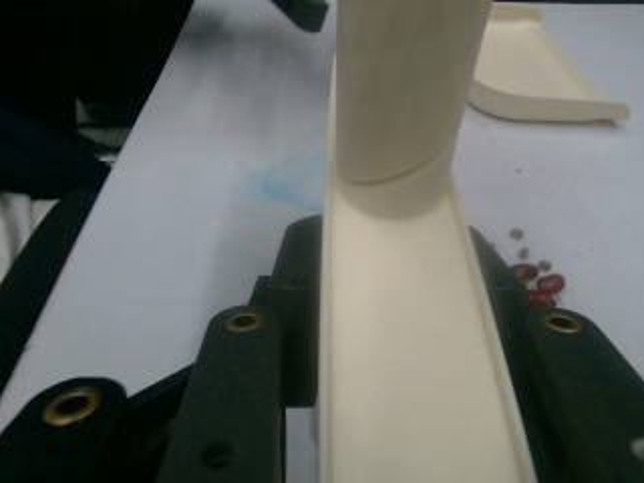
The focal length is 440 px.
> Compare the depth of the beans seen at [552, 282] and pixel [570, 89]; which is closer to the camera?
Pretty sure it's the beans seen at [552, 282].
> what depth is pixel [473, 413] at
Looks like 6.3 cm.
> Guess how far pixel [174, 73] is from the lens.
It's roughly 31.3 cm from the lens.
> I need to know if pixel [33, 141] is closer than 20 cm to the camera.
No
